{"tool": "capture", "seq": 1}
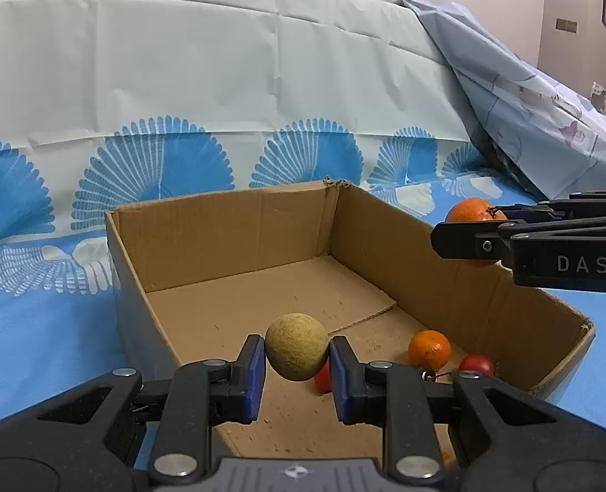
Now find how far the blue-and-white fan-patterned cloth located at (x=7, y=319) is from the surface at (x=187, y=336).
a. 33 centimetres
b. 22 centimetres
b. 22 centimetres
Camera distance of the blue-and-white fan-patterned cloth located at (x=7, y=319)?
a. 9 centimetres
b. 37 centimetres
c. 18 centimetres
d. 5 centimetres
b. 37 centimetres
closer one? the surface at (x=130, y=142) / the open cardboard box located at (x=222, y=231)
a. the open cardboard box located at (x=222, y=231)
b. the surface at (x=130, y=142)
a. the open cardboard box located at (x=222, y=231)
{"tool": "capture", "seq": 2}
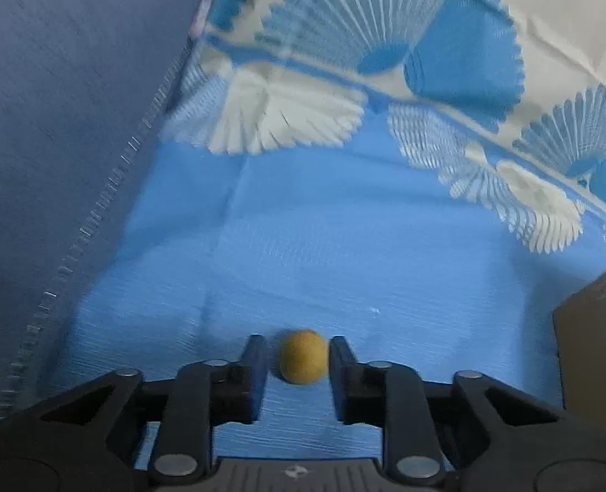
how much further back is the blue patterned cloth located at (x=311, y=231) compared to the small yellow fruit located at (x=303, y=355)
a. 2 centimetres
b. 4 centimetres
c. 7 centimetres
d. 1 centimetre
c. 7 centimetres
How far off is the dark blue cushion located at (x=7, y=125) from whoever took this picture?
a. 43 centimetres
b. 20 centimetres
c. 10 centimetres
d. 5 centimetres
c. 10 centimetres
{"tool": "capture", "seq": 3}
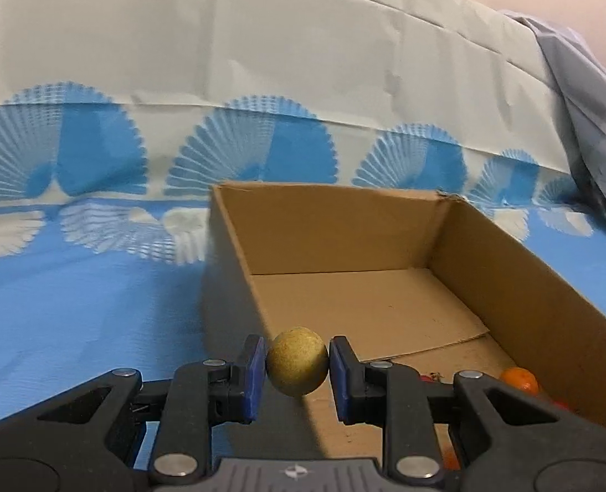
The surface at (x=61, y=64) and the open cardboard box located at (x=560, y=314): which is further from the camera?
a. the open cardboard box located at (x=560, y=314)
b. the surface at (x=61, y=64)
b. the surface at (x=61, y=64)
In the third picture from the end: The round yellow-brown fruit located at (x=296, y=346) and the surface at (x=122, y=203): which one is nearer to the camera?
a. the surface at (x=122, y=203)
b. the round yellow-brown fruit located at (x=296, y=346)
b. the round yellow-brown fruit located at (x=296, y=346)
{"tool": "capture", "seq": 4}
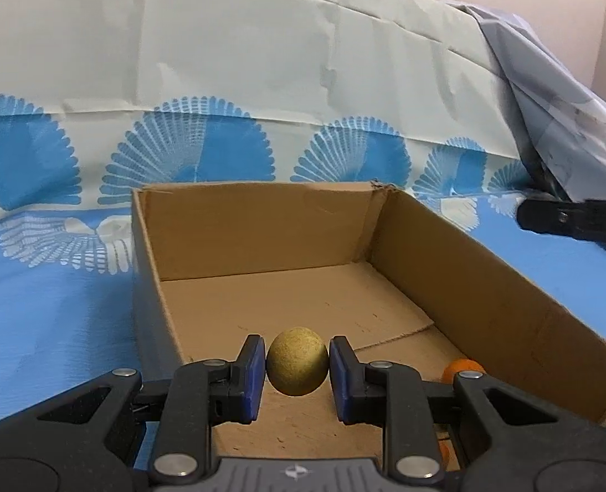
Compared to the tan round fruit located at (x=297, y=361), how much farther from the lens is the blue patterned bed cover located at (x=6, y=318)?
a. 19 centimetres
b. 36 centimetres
a. 19 centimetres
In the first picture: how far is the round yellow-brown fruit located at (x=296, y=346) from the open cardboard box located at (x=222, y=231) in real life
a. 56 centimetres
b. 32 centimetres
b. 32 centimetres
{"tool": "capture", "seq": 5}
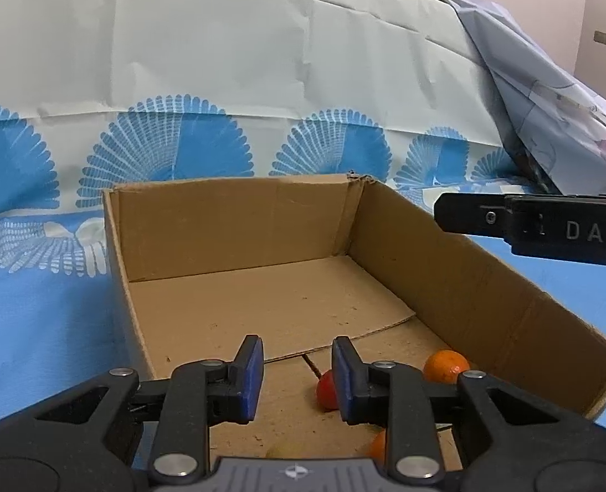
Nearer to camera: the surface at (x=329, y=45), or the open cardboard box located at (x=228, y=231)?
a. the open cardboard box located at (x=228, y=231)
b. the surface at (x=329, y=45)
a. the open cardboard box located at (x=228, y=231)
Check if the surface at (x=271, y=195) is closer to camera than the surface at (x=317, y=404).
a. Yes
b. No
b. No
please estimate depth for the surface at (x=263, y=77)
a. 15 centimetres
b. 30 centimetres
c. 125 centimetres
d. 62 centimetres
d. 62 centimetres
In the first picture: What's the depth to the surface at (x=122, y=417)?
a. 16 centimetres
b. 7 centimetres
b. 7 centimetres
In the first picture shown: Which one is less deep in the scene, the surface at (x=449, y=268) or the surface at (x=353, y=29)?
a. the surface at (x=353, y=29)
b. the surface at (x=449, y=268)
b. the surface at (x=449, y=268)
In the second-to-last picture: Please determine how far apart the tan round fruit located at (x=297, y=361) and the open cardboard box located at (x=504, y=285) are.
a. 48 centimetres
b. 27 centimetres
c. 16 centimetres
b. 27 centimetres
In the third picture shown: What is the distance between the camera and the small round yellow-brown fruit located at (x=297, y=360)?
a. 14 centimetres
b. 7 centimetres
a. 14 centimetres
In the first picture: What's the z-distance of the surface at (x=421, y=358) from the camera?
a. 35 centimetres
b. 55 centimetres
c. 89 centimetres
a. 35 centimetres
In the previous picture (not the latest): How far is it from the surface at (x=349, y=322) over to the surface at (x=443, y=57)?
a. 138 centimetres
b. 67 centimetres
b. 67 centimetres
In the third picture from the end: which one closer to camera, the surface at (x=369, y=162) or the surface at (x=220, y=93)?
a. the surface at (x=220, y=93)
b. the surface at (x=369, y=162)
a. the surface at (x=220, y=93)
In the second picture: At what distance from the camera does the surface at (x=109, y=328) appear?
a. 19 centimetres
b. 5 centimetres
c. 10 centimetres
a. 19 centimetres
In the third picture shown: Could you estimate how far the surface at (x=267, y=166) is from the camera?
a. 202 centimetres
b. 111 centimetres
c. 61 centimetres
c. 61 centimetres
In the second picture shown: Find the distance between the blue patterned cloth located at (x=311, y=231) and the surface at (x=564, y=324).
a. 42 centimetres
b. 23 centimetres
b. 23 centimetres
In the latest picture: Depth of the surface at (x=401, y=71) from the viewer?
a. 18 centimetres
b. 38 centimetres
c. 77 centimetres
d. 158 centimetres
c. 77 centimetres
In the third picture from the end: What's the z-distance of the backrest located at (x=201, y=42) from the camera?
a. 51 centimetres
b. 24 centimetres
a. 51 centimetres
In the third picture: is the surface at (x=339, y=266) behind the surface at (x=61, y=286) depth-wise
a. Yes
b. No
a. Yes
